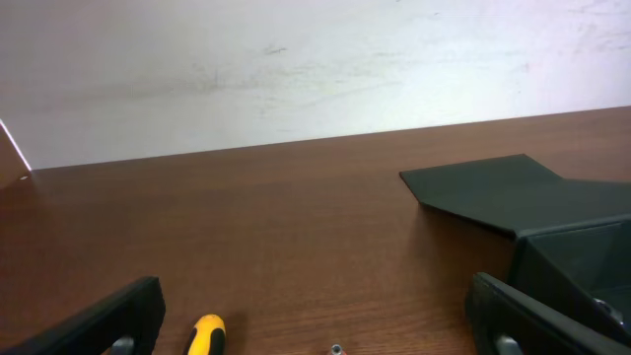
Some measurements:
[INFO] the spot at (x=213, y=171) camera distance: 22 in.
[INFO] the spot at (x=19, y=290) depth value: 14 in.
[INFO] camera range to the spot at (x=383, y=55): 23 in.
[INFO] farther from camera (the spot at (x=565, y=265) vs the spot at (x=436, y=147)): The spot at (x=436, y=147).
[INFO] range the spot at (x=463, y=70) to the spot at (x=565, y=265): 17 in.
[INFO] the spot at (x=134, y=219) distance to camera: 17 in.
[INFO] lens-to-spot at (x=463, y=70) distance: 23 in.
